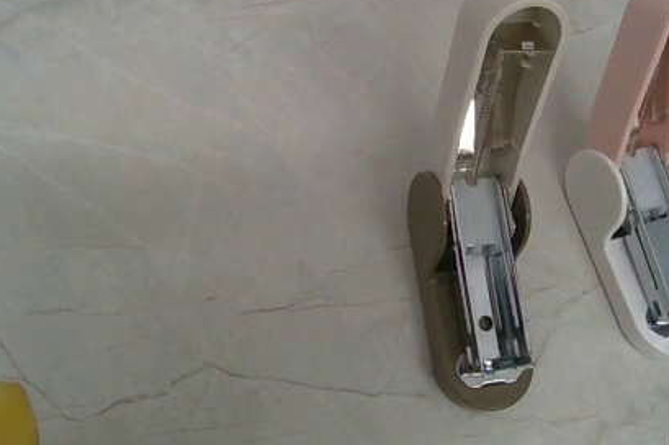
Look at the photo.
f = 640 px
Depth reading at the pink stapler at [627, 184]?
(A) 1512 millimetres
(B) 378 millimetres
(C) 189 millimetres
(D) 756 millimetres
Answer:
C
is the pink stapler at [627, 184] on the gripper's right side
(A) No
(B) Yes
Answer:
B
